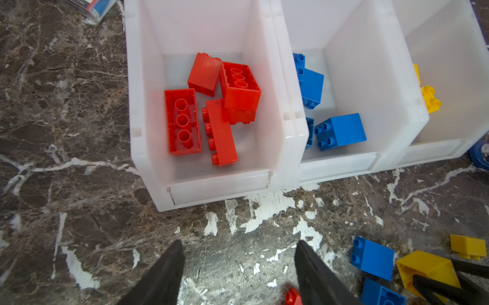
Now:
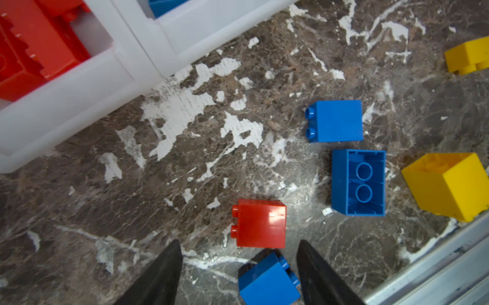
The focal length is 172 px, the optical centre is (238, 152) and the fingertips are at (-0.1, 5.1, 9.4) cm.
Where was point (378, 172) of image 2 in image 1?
out of view
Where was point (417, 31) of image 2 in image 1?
[434, 212]
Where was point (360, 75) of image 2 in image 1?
[393, 227]
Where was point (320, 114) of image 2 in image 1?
[366, 249]
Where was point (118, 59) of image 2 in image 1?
[269, 177]
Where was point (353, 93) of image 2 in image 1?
[386, 238]
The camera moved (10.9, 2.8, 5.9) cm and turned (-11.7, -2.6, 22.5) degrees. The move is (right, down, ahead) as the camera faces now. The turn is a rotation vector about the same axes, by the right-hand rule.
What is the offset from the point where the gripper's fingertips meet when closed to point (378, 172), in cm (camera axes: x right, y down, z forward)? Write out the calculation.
Match in image 1: out of view, so can't triangulate
Depth: about 13.6 cm
Right of the camera = (x - centre x) * depth / focal length = (378 - 238) * 13.6 / 172 = 11.1 cm
Down from the camera = (y - centre y) * depth / focal length = (172 - 152) * 13.6 / 172 = 1.6 cm
Offset = (right, down, depth) - fingertips = (11.1, 1.6, 13.6) - (-0.1, 5.1, 9.4) = (11.2, -3.5, 4.2) cm
Is that point where the fingertips would close? no
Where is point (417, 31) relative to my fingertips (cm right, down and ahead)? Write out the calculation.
Match in image 1: (434, 212)
Lens distortion: small, but non-square pixels can throw off triangulation
Depth: about 16.2 cm
Right of the camera: about 16.9 cm
Down from the camera: about -10.7 cm
Offset = (right, down, depth) - fingertips = (16.9, -10.7, 16.2) - (-0.1, 5.1, 9.4) = (17.0, -15.8, 6.8) cm
Is that point where the fingertips would close? no
